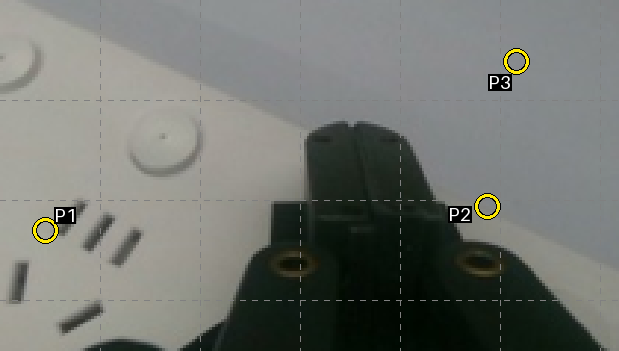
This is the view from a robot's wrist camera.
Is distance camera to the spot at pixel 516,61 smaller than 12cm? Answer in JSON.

{"answer": false}

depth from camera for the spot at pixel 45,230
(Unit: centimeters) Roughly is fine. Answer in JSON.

{"answer_cm": 10}

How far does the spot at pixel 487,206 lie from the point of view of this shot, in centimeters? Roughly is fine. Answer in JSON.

{"answer_cm": 15}

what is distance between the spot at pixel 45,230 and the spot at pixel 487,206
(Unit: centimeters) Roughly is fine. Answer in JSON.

{"answer_cm": 10}

